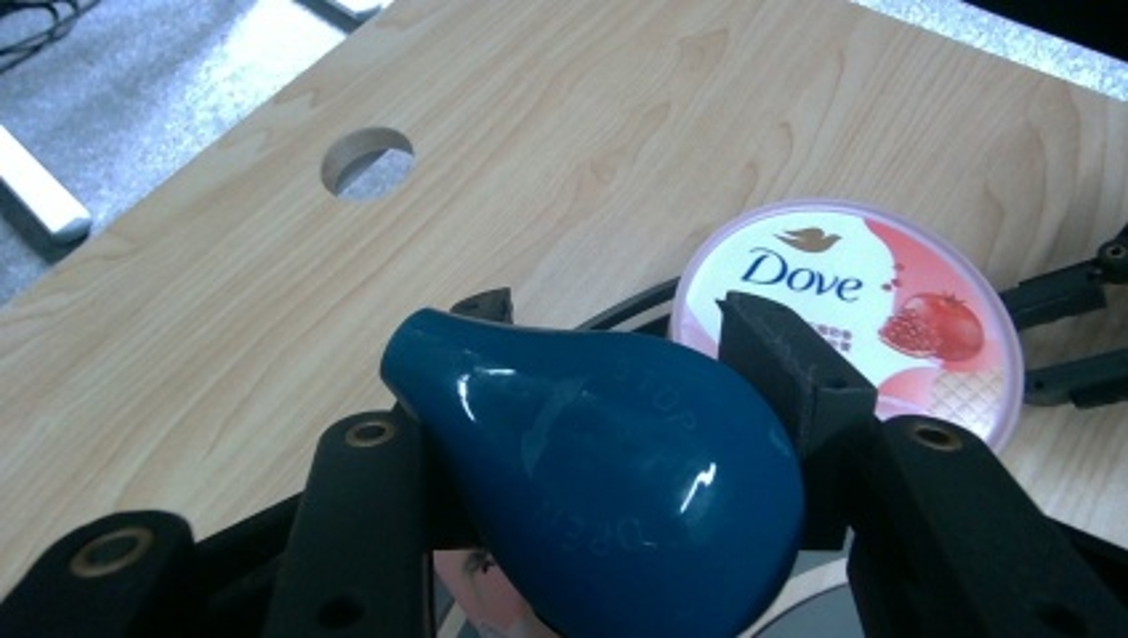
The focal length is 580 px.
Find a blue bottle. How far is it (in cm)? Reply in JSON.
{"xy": [599, 485], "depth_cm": 7.0}
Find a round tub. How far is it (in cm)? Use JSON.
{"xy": [852, 312], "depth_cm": 16.8}
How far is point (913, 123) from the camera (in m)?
0.291
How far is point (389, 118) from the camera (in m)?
0.317
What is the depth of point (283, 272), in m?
0.276
